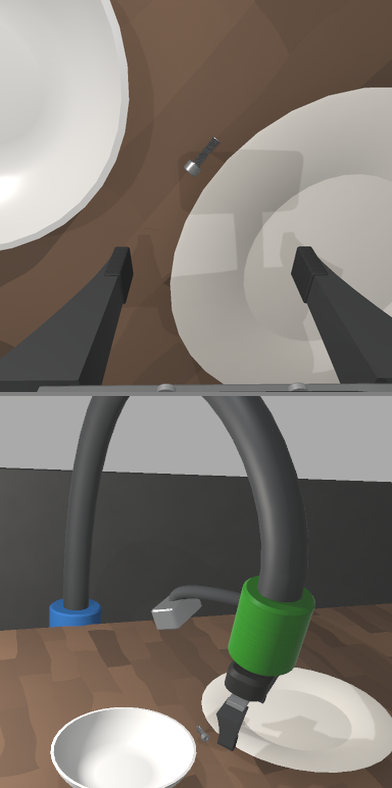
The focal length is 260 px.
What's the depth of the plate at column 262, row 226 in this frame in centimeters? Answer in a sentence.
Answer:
I'd say 17.3 cm.
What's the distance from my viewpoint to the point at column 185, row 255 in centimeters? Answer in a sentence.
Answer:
It's roughly 16.0 cm from the lens.
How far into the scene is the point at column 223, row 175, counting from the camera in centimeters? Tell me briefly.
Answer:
Close to 14.6 cm.
